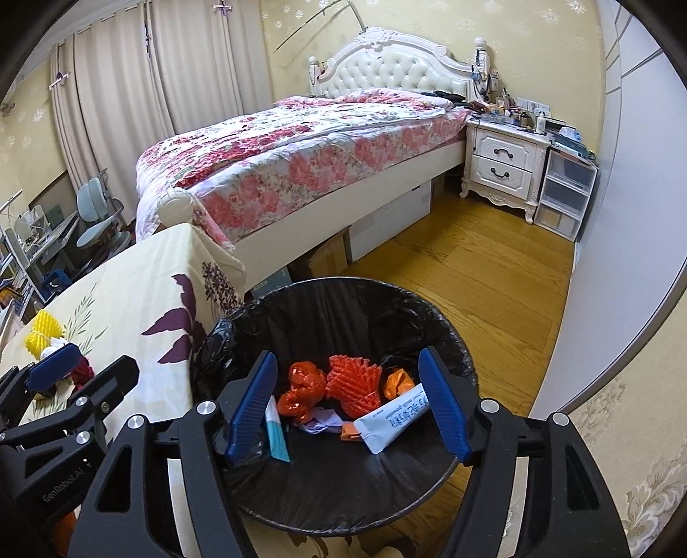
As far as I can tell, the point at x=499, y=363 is 772 millimetres from the camera.
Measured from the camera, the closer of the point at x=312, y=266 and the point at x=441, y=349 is the point at x=441, y=349.
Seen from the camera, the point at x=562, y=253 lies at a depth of 1132 millimetres.
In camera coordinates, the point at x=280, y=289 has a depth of 308 millimetres.
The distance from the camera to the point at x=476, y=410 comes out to 72 millimetres.
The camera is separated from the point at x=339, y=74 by 1974 millimetres.
